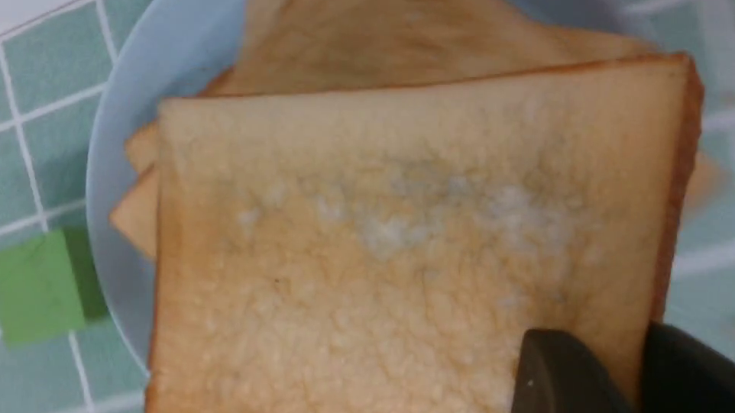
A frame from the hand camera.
From the look of it, the slice located at [375, 270] is 5 inches from the camera.
The camera's distance to pixel [257, 284] comes out to 6 inches.
Comparing how far pixel [351, 165] and pixel [74, 66] are from the camera, the farther is pixel [74, 66].
The actual distance between pixel [425, 50] and pixel [351, 165] is close to 2 inches.
